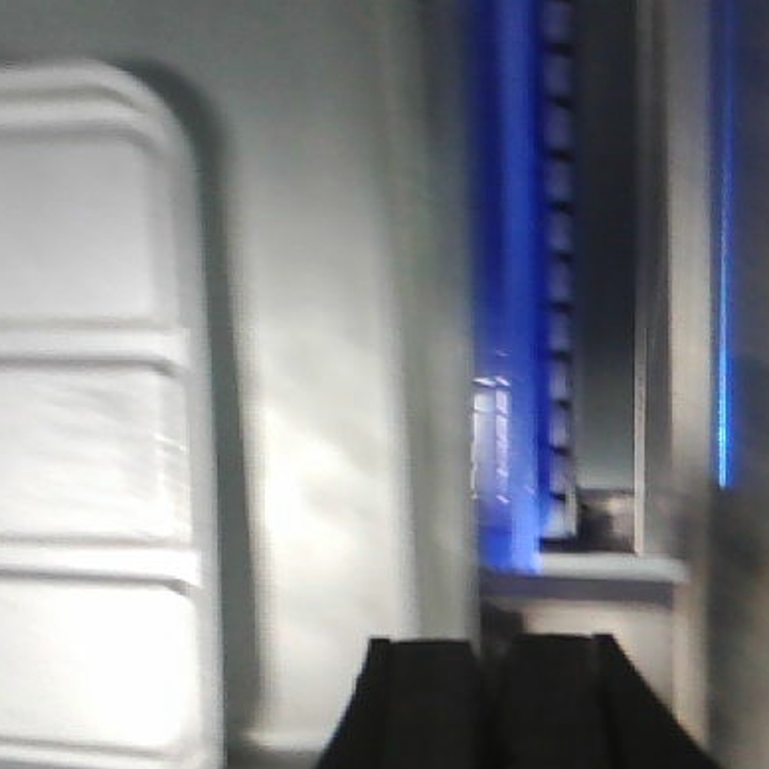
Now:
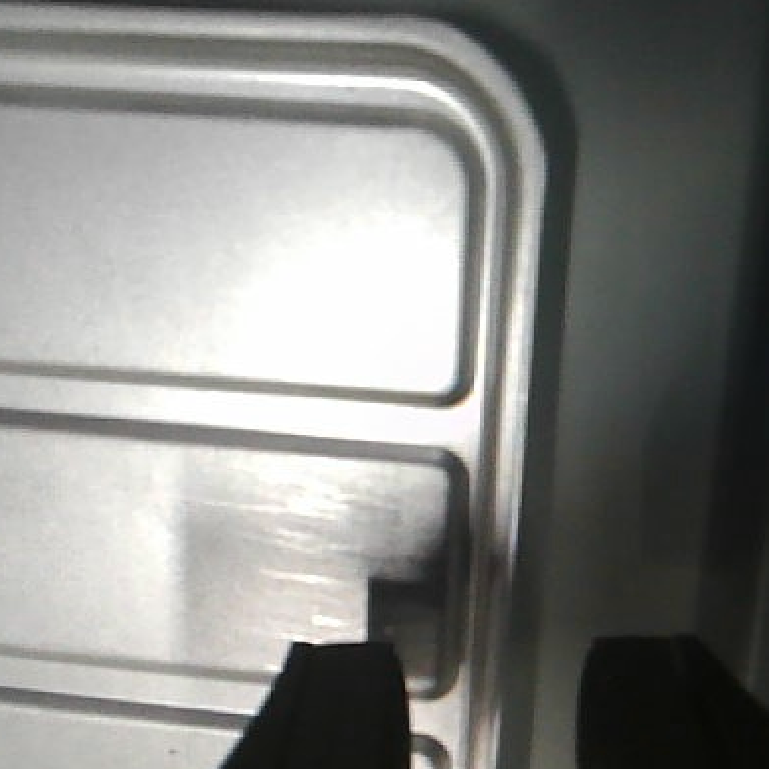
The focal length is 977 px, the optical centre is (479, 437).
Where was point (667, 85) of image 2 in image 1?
[283, 105]
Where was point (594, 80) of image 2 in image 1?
[236, 104]
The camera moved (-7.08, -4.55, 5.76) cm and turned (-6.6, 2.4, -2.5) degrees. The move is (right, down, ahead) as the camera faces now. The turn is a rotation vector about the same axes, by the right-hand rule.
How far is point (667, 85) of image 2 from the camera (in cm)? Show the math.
In image 1: (283, 105)
Lens distortion: small
Without the rotation = (283, 105) rotated by (6.6, -2.4, 2.5) degrees = (247, -40)
Parallax in x = 247 - 667 = -420 px
Pixels from centre = 247 - 479 = -232 px
Depth = (focal length * move right - pixels from centre * move ahead) / parallax = (977 * (-7.08) - (-232) * 5.76) / (-420) = (-6917.16 - (-1336.32)) / (-420) = -5580.84 / (-420) = 13.3 cm
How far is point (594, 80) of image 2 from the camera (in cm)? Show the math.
In image 1: (236, 104)
Lens distortion: small
Without the rotation = (236, 104) rotated by (6.6, -2.4, 2.5) degrees = (197, -44)
Parallax in x = 197 - 594 = -397 px
Pixels from centre = 197 - 479 = -282 px
Depth = (focal length * move right - pixels from centre * move ahead) / parallax = (977 * (-7.08) - (-282) * 5.76) / (-397) = (-6917.16 - (-1624.32)) / (-397) = -5292.84 / (-397) = 13.3 cm
